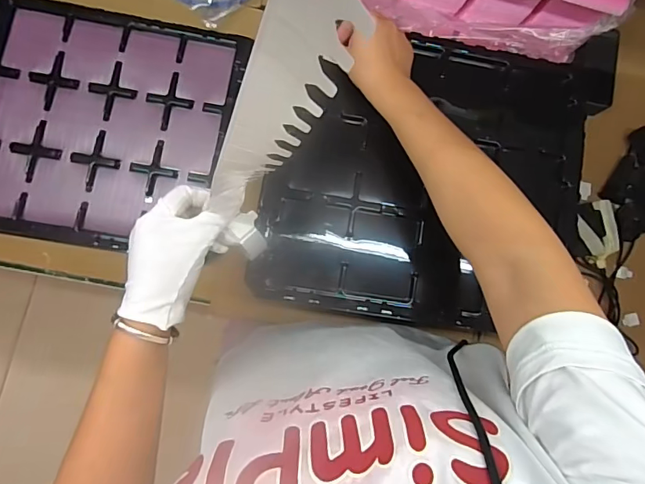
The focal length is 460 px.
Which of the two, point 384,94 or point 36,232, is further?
point 36,232

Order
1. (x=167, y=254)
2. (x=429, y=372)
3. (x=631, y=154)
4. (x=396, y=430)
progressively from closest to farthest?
(x=396, y=430), (x=429, y=372), (x=167, y=254), (x=631, y=154)

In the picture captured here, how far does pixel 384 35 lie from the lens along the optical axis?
1.494 ft

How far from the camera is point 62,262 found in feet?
2.317

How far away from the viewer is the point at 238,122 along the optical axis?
0.688 meters

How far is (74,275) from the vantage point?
2.333 ft

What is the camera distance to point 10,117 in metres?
0.680

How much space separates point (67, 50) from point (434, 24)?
521 mm

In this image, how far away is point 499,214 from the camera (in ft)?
1.163

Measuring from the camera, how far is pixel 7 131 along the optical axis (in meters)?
0.679

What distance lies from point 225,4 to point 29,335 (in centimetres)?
118.1

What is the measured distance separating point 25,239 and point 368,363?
543 mm

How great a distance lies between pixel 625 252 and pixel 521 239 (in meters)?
0.453

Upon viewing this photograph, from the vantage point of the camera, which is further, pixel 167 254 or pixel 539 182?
pixel 539 182

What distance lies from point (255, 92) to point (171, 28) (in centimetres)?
14.8

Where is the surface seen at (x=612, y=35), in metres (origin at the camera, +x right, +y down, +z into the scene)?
(0.445, -0.316, 0.630)

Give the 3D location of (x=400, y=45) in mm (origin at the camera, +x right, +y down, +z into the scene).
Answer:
(86, -214, 474)

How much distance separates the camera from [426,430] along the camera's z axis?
28.3cm

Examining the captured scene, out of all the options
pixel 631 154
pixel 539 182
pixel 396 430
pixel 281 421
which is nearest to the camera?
pixel 396 430

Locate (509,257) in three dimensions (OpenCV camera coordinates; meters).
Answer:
(0.148, 0.011, 0.349)

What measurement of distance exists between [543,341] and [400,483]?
0.407ft

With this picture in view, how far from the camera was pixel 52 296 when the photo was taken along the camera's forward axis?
1.438 m
